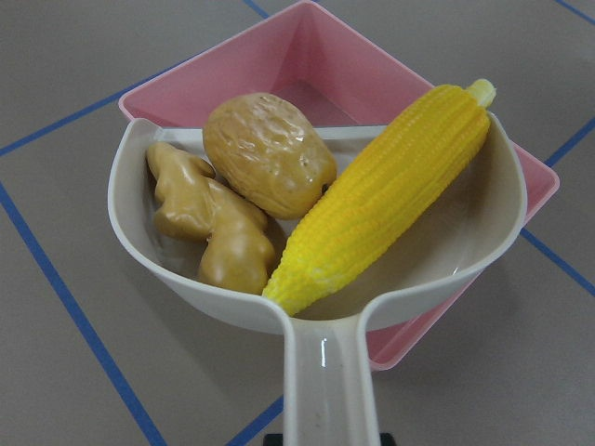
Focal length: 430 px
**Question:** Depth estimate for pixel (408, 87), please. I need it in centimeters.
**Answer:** 43.8 cm.

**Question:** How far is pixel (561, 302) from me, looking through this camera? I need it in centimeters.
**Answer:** The depth is 42.3 cm.

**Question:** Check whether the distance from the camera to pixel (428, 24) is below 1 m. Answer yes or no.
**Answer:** Yes

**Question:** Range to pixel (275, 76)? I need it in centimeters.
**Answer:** Depth: 51.5 cm.

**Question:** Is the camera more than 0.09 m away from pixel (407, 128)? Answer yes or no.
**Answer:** Yes

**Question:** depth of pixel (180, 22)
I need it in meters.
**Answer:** Close to 0.591 m.

